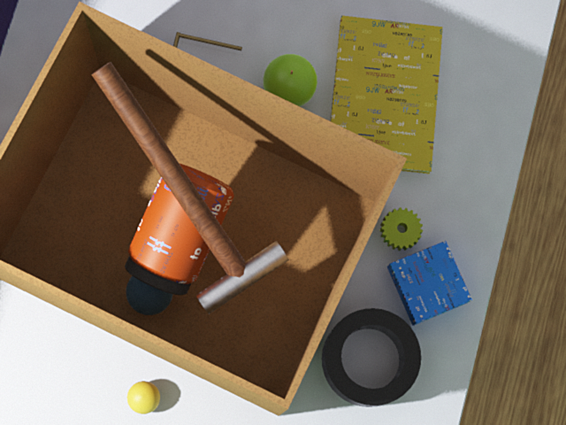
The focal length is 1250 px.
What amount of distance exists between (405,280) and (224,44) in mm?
381

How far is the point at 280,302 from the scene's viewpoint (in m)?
1.539

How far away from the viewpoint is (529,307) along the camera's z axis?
2.223m

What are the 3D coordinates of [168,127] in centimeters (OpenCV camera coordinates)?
(-14.5, -10.7, 157.5)

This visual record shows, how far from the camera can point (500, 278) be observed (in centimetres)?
223.0

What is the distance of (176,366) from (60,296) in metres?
0.252

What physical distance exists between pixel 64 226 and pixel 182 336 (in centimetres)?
20.1

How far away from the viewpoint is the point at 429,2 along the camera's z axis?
162.8 cm

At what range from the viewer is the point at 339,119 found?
1.577 meters

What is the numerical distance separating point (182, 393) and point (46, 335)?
0.181m

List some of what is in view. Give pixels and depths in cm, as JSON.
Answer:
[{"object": "hex key", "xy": [203, 41], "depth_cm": 159.8}]

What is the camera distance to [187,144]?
1.572m

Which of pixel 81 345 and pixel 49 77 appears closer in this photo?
pixel 49 77

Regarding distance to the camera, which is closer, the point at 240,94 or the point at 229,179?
the point at 240,94

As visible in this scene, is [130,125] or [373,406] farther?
[373,406]

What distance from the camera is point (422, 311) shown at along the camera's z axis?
4.984ft

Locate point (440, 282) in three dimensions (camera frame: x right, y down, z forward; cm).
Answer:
(19.4, 8.5, 152.7)

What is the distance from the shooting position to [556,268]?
223.9 cm
